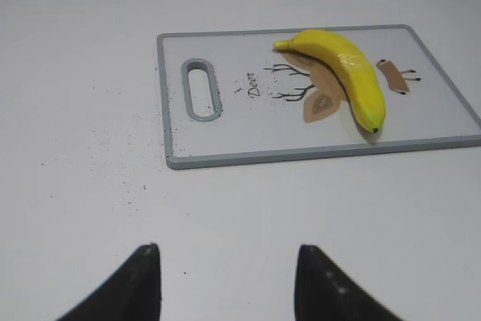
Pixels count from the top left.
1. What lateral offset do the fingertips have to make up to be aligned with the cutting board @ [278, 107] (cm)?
Estimate: 6.3 centimeters to the right.
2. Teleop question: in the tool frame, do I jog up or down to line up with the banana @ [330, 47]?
Shift up.
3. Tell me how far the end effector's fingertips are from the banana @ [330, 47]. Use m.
0.425 meters.
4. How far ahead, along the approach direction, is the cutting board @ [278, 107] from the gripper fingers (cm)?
The cutting board @ [278, 107]: 36.5 centimeters.
